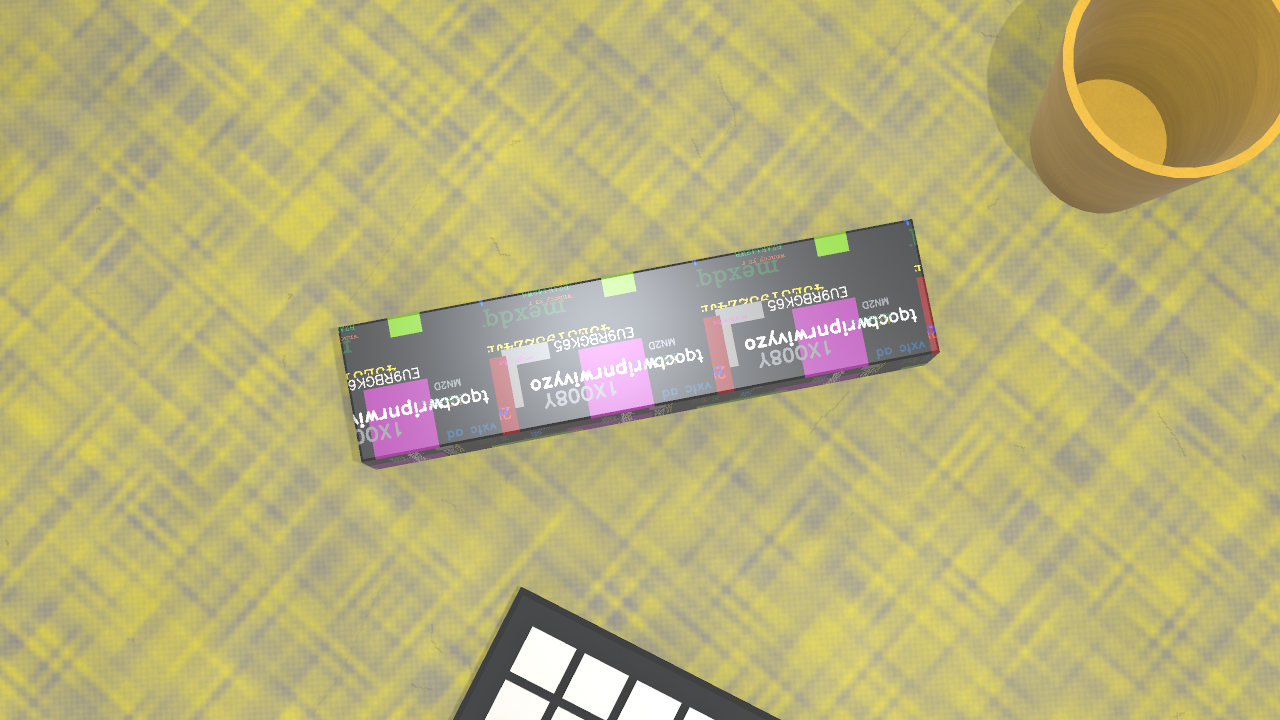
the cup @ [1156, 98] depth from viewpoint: 727 millimetres.
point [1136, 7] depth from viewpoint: 668 millimetres.
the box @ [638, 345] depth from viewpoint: 688 millimetres.
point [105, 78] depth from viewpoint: 738 millimetres.
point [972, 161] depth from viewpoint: 734 millimetres.
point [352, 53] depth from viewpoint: 739 millimetres.
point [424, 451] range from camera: 689 millimetres.
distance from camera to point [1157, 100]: 728 millimetres.
